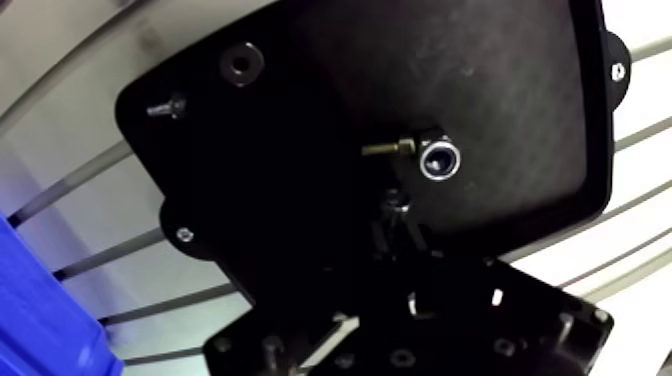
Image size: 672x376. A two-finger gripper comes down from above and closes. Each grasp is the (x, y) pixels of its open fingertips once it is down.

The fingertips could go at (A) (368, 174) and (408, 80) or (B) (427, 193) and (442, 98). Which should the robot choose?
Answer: B

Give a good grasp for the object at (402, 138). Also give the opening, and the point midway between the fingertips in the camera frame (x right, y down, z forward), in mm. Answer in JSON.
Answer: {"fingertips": [[414, 204], [435, 82]], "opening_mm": 59, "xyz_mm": [44, -19, 158]}

